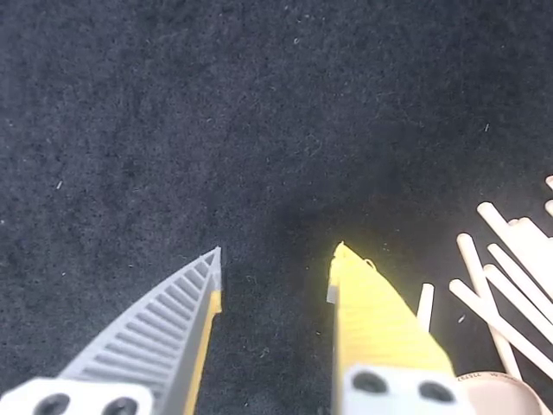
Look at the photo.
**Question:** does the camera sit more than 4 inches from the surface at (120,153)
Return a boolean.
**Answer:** true

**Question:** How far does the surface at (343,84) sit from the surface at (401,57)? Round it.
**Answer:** 1 inch

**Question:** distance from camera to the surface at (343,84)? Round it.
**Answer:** 6 inches

